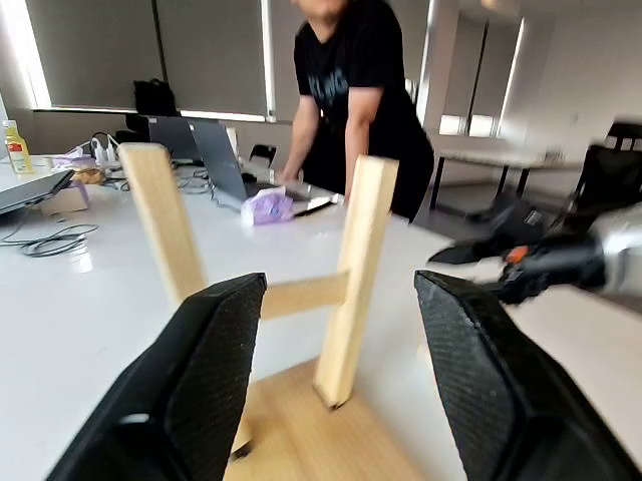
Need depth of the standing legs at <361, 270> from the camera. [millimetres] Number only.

255

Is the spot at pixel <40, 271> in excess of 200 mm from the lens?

Yes.

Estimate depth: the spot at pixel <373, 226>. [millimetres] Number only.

252

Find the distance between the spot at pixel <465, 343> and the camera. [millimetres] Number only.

67

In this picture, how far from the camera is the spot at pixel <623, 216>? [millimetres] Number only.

285

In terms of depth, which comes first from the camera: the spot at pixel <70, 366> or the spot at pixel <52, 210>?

spot at pixel <70, 366>

